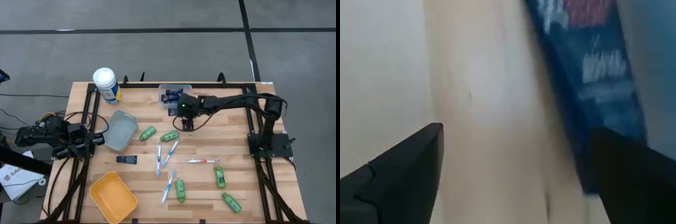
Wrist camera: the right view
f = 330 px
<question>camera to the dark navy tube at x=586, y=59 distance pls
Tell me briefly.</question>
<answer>Estimated at 12.8 centimeters.</answer>
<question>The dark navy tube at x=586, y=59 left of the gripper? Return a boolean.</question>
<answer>False</answer>
